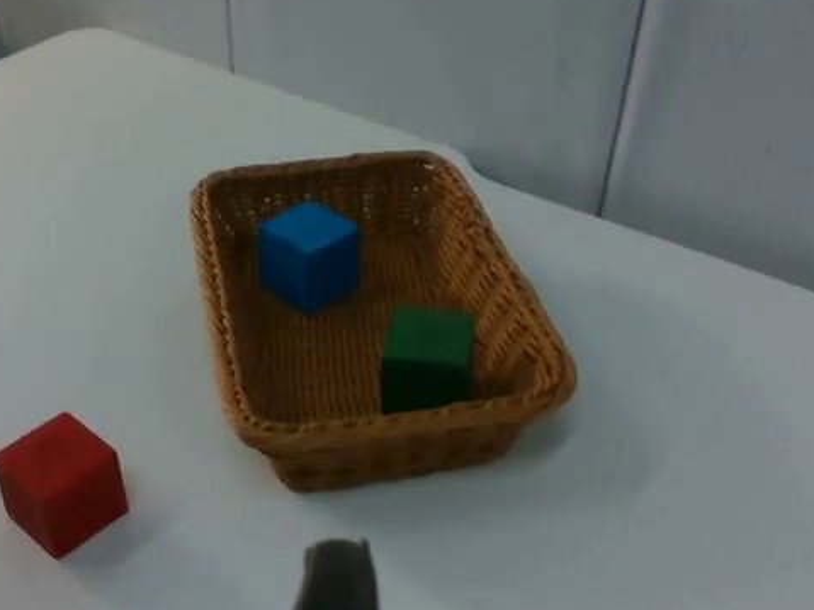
From the camera's spot, on which side of the blue cube near column 306, row 243 should I tell someone to look for the red cube near column 62, row 485, right or left?
Options: right | left
left
In standard image pixel coordinates, would the check x(the red cube near column 62, row 485) > x(the green cube near column 429, row 345) pass?
Options: yes | no
no
Should the robot plan a wider path for the red cube near column 62, row 485 than for the basket near column 299, row 374?
Options: no | yes
no
In standard pixel coordinates, does the green cube near column 429, row 345 have a smaller x-coordinate than the blue cube near column 306, row 243?
Options: yes | no
no
If held right in front of the wrist camera, which would block more of the view, the red cube near column 62, row 485 or the basket near column 299, row 374?
Options: the basket | the red cube
the basket
